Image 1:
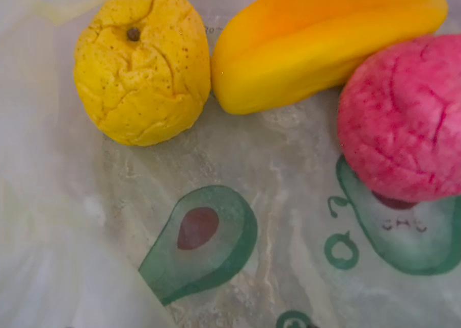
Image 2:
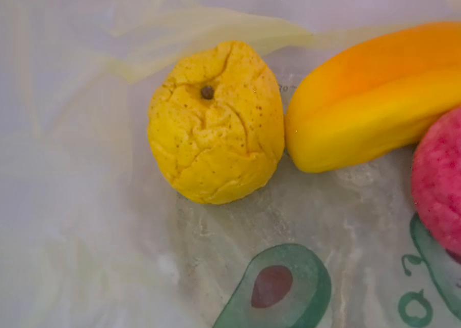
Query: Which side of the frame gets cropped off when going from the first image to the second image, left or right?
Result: Right.
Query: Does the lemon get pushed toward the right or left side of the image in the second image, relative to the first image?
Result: Right.
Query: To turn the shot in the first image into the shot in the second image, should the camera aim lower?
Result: No.
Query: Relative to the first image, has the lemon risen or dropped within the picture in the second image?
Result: Dropped.
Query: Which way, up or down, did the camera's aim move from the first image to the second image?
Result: Up.
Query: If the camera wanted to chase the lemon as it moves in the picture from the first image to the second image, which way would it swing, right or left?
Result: Right.
